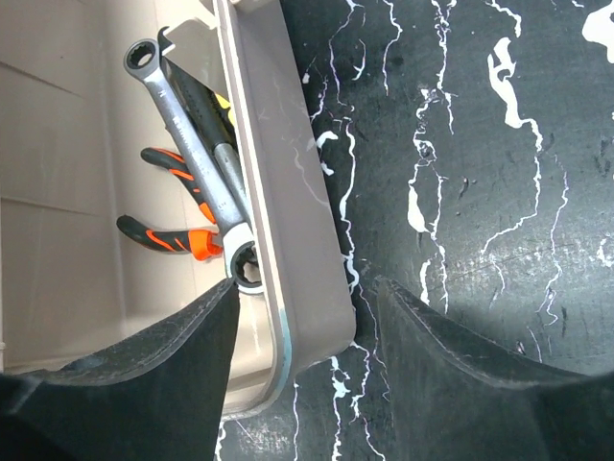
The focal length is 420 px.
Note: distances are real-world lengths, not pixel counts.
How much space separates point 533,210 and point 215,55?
0.571 ft

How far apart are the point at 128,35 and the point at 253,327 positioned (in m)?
0.269

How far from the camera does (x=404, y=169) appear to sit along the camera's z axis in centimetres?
24.1

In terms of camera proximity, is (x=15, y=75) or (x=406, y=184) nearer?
(x=406, y=184)

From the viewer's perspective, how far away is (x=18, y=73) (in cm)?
27.9

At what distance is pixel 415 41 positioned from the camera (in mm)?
250

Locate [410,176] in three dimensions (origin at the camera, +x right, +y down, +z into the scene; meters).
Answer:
(0.059, -0.031, 0.238)

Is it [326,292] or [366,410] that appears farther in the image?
[366,410]

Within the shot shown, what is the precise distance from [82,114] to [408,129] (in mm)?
238

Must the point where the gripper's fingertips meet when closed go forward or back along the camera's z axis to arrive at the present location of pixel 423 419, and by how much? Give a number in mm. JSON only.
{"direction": "back", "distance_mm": 60}

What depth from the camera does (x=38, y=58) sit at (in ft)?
0.966

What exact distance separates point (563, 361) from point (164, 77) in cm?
28.6

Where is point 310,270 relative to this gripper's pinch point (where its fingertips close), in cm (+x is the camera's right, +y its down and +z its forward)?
(0.2, -0.2, 4.7)

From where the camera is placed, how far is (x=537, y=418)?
4.8 cm

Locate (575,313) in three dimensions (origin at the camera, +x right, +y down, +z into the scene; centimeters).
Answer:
(12.5, 3.9, 19.0)

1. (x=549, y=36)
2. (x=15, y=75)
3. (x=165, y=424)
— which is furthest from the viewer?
(x=15, y=75)

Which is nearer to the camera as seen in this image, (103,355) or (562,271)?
(103,355)

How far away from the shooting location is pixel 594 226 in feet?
0.630

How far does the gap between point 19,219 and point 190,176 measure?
100 mm

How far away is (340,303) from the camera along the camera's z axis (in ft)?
0.700

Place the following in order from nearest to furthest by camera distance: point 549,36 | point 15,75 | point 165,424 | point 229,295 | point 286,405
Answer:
1. point 165,424
2. point 229,295
3. point 549,36
4. point 286,405
5. point 15,75

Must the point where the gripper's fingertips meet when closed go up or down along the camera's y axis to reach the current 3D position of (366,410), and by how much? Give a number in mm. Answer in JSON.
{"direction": "down", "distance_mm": 79}

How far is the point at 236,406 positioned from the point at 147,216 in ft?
0.596

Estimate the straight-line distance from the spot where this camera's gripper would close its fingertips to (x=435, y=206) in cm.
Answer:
11.2

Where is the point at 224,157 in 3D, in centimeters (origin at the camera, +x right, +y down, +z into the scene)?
(-4.9, -4.4, 25.3)

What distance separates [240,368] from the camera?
0.239 metres

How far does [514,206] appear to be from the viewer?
0.688 feet
